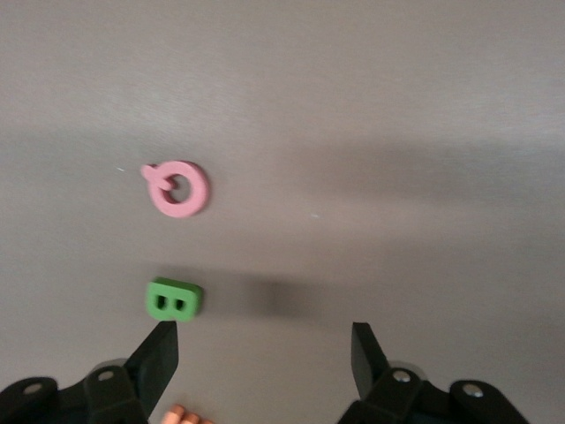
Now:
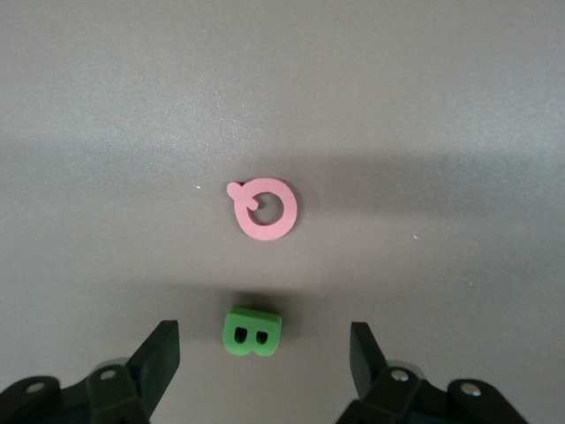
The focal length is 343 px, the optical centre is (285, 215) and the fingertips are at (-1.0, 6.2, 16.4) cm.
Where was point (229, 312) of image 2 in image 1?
[150, 281]
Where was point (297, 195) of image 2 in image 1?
[205, 177]
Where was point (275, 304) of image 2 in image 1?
[192, 274]
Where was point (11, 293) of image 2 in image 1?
out of view
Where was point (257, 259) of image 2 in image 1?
[174, 234]
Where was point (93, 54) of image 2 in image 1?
[21, 47]
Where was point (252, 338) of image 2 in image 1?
[172, 305]
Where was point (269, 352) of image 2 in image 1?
[188, 318]
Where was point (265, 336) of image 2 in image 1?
[183, 304]
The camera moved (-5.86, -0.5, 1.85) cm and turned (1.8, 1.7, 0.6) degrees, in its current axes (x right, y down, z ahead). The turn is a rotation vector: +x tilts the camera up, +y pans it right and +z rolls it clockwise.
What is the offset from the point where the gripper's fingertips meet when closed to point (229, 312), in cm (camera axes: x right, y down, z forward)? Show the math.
Same point in image 1: (150, 281)
Lens distortion: small
Without the rotation = (150, 281) rotated by (-1.8, -1.7, -0.6) degrees = (138, 295)
Parallax in x = 138 - 229 = -91 px
Pixels from centre = 138 - 285 = -147 px
Depth = (focal length * move right - pixels from centre * move ahead) / parallax = (343 * (-5.86) - (-147) * 1.85) / (-91) = (-2009.98 - (-271.95)) / (-91) = -1738.03 / (-91) = 19.1 cm
Right of the camera = (x - centre x) * depth / focal length = (229 - 285) * 19.1 / 343 = -3.1 cm
Down from the camera = (y - centre y) * depth / focal length = (312 - 215) * 19.1 / 343 = 5.4 cm
Offset = (right, down, depth) - fingertips = (-3.1, 5.4, 19.1) - (-1.0, 6.2, 16.4) = (-2.1, -0.8, 2.7) cm
Would the fingertips close on that exact spot? no
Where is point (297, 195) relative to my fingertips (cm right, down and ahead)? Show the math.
Same point in image 1: (205, 177)
Lens distortion: small
Without the rotation = (205, 177) rotated by (-1.8, -1.7, -0.6) degrees = (194, 189)
Parallax in x = 194 - 297 = -103 px
Pixels from centre = 194 - 285 = -91 px
Depth = (focal length * move right - pixels from centre * move ahead) / parallax = (343 * (-5.86) - (-91) * 1.85) / (-103) = (-2009.98 - (-168.35)) / (-103) = -1841.63 / (-103) = 17.9 cm
Right of the camera = (x - centre x) * depth / focal length = (297 - 285) * 17.9 / 343 = 0.6 cm
Down from the camera = (y - centre y) * depth / focal length = (195 - 215) * 17.9 / 343 = -1.0 cm
Offset = (right, down, depth) - fingertips = (0.6, -1.0, 17.9) - (-1.0, 6.2, 16.4) = (1.6, -7.2, 1.5) cm
Would the fingertips close on that exact spot? no
